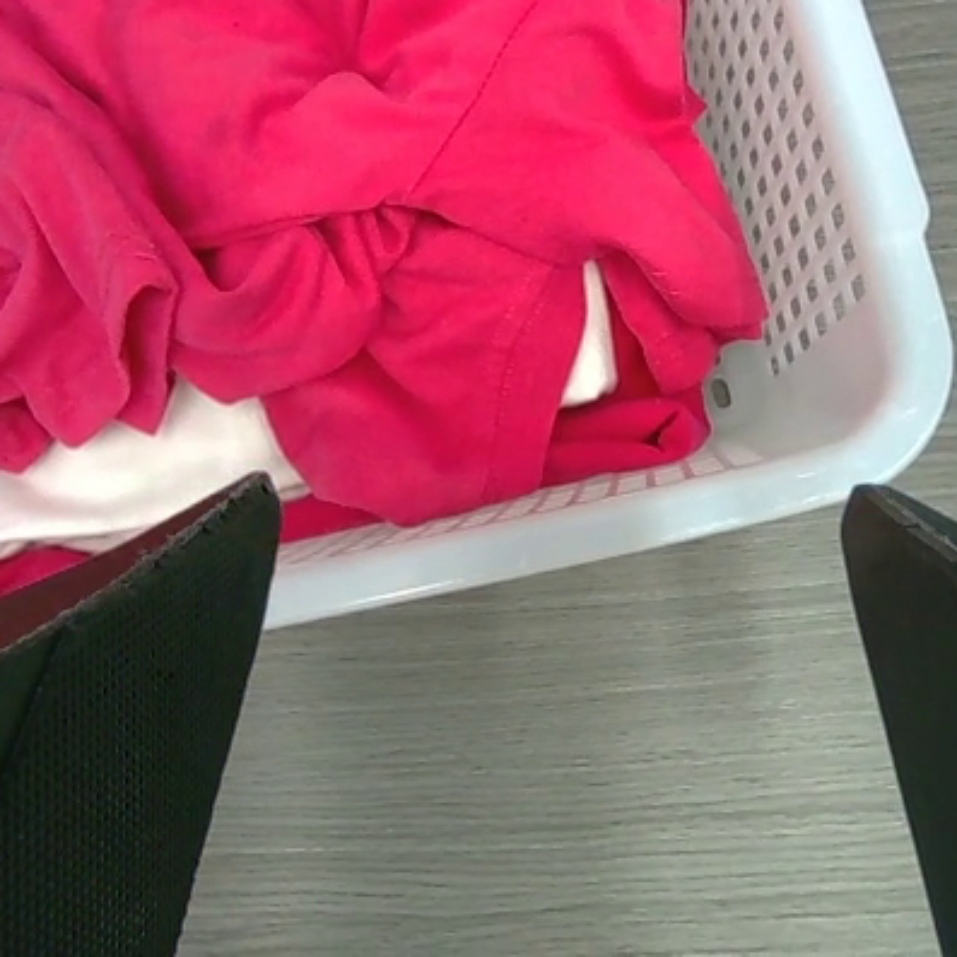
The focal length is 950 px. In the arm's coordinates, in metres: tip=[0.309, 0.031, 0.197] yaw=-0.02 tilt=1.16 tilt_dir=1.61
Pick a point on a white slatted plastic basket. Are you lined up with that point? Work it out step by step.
White slatted plastic basket: pixel (825, 403)
Spot straight below the gripper: (615, 549)
Error right in the image ~ 0.055 m
Error up in the image ~ 0.043 m
Image right, in the arm's axes = (cos(yaw), sin(yaw)) = (cos(-0.02), sin(-0.02)) = (1.000, -0.020)
Image up, in the arm's axes = (-sin(yaw), cos(yaw)) = (0.020, 1.000)
Move = error right * image right + error up * image up = 0.055 * (1.000, -0.020) + 0.043 * (0.020, 1.000) = (0.056, 0.042) m
Goal = tip + move = (0.309, 0.031) + (0.056, 0.042) = (0.365, 0.073) m
Length of the move = sqrt(0.056**2 + 0.042**2) = 0.070 m
Lined up (within 0.02 m)? 0.070 >= 0.02, so no
